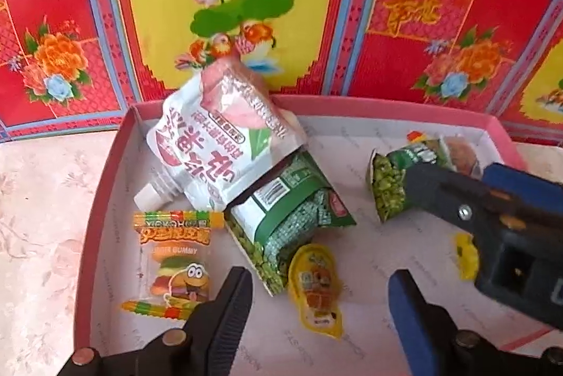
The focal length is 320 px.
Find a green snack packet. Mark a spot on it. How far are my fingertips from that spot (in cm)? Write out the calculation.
Where the fingertips would meet: pixel (317, 275), depth: about 13.1 cm
Green snack packet: pixel (294, 201), depth: about 15.2 cm
Ahead = object depth - fingertip depth = 15.2 - 13.1 = 2.1 cm
Right of the fingertips: about -1.1 cm
Down from the fingertips: about -3.0 cm
Total distance = sqrt(ahead^2 + right^2 + down^2) = sqrt(2.1^2 + (-1.1)^2 + (-3.0)^2) = 3.8 cm
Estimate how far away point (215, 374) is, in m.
0.071
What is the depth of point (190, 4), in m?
0.148
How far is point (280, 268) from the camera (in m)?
0.152
